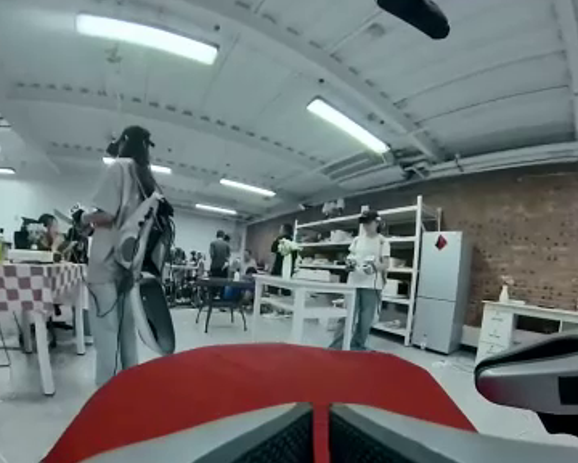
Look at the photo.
greater camera distance (the surface at (293,171), the surface at (437,327))	The surface at (293,171).
est. distance the surface at (275,84) to the surface at (293,171)	7.2 feet.
range to the surface at (461,320)	8.6 feet.
the surface at (320,167) depth value	14.6 feet.
